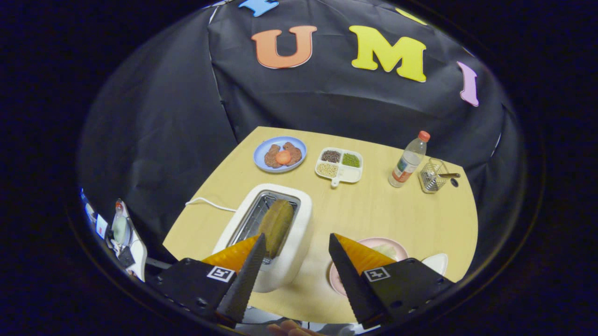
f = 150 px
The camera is 38.3 centimetres above the work surface.
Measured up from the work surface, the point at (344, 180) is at 1.5 centimetres.
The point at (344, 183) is 0.0 centimetres above the work surface.
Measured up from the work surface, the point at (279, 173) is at 0.0 centimetres.
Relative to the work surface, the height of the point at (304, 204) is 16.1 centimetres.
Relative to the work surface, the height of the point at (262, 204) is 15.0 centimetres.
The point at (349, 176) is 1.7 centimetres above the work surface.
